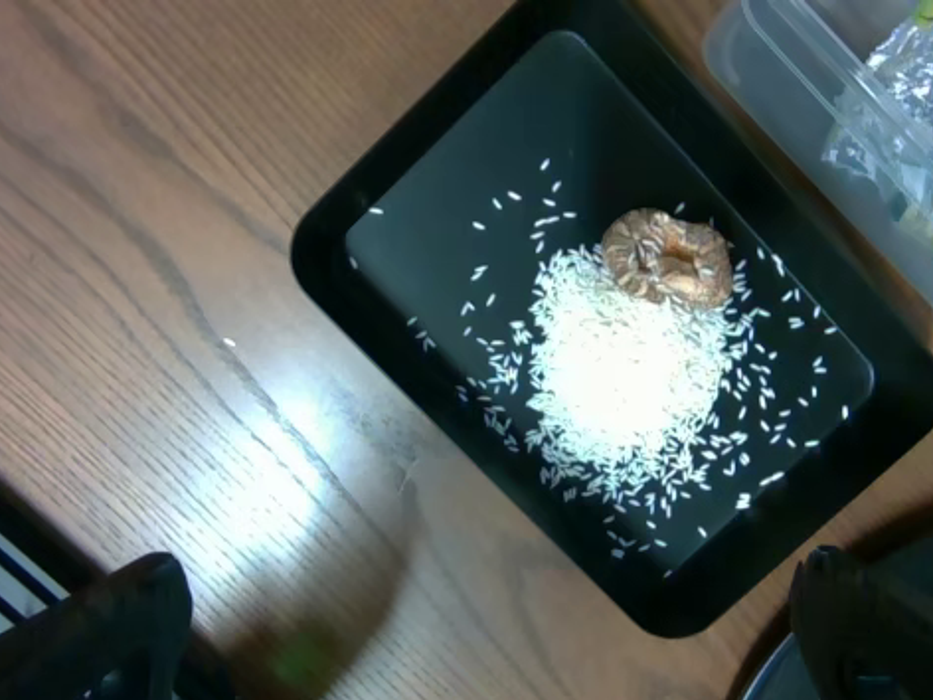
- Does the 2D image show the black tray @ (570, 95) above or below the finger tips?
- above
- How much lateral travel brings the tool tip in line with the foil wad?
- right 19.9 cm
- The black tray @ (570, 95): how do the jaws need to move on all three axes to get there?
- right 3.8 cm, up 4.9 cm, forward 26.4 cm
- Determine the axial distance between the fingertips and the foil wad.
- 24.9 cm
